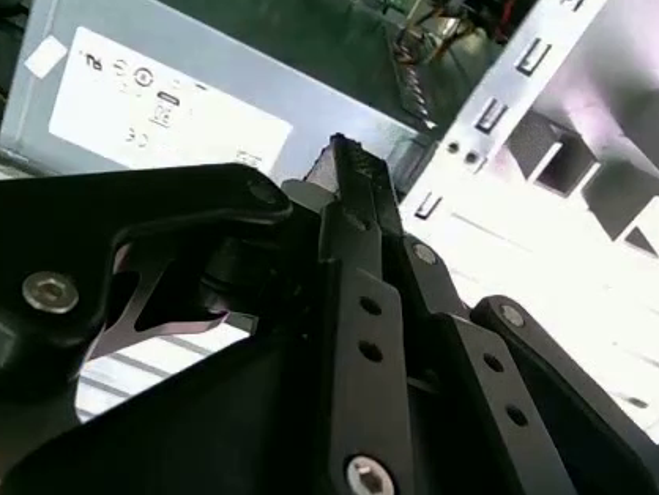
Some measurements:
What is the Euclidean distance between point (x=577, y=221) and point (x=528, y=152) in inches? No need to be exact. 3
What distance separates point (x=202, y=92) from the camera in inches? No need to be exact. 8
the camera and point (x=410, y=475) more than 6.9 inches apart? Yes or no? no
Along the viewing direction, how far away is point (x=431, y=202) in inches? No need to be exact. 9
